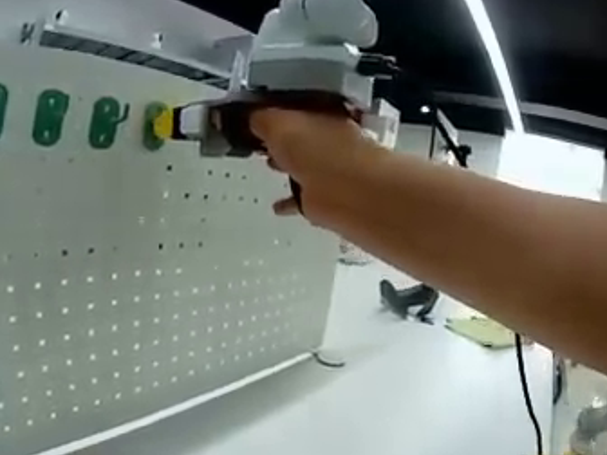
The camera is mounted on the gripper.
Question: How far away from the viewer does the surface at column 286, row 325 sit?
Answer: Around 0.562 meters.

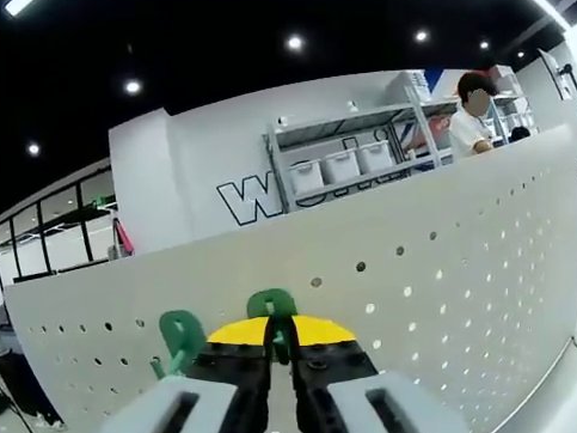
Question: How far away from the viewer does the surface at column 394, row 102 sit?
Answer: Around 2.559 meters.

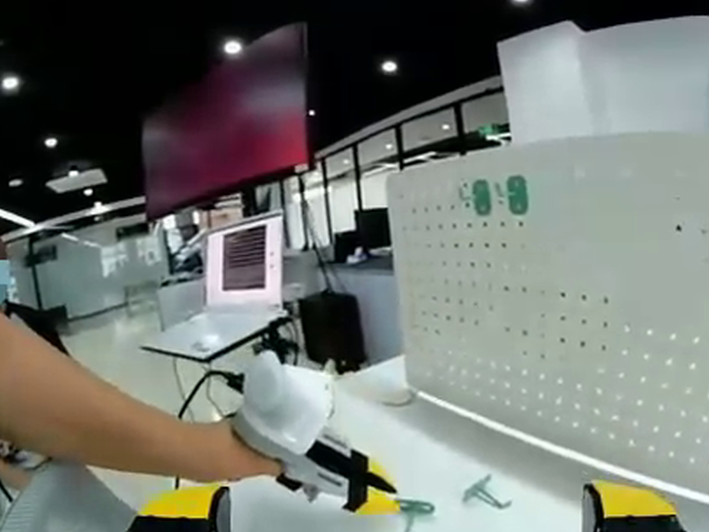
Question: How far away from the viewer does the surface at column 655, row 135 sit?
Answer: Around 0.234 meters.

